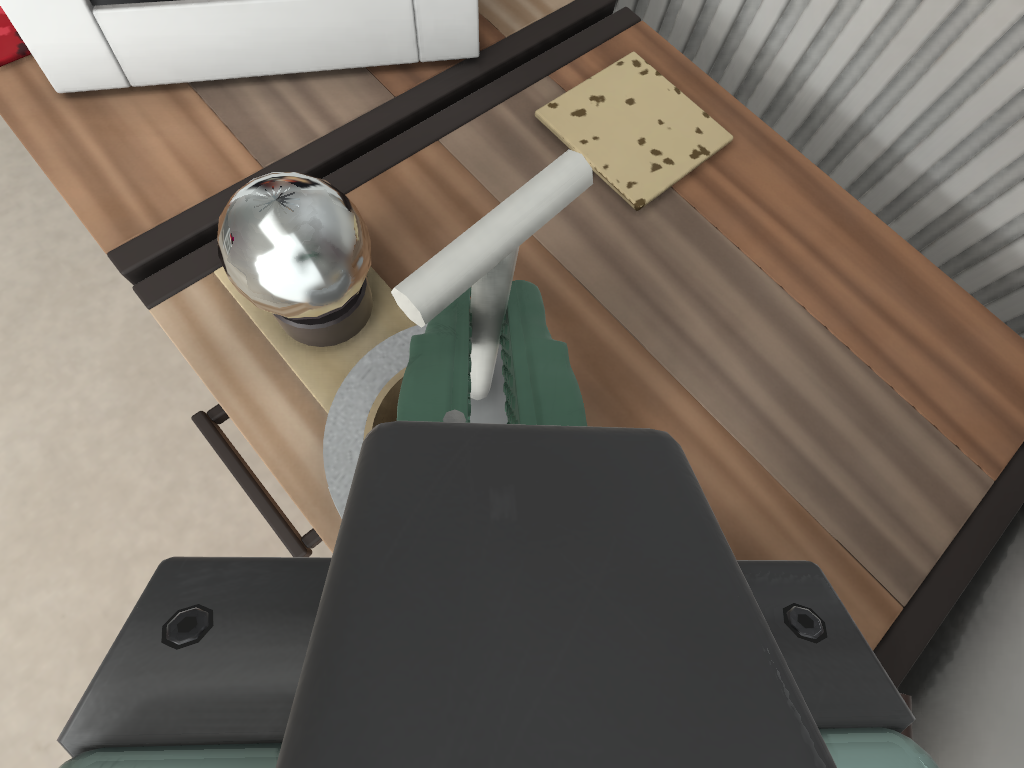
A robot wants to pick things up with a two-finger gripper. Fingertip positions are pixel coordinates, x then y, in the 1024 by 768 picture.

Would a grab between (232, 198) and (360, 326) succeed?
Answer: Yes

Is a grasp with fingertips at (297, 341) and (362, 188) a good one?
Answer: Yes

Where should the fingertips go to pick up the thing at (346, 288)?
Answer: [[204, 290], [389, 222]]

